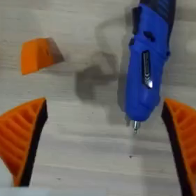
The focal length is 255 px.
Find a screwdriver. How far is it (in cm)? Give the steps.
Position in the image: (149, 51)
Endpoints: (128, 46), (169, 50)
Size in pixels = √((169 - 128)² + (50 - 46)²) = 41 px
True size ≈ 5.4 cm
Depth = focal length × true size / size in pixels = 255 × 5.4 / 41 = 33.6 cm
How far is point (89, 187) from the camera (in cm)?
41.4
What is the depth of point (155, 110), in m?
0.39
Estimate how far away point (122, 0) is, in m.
0.36
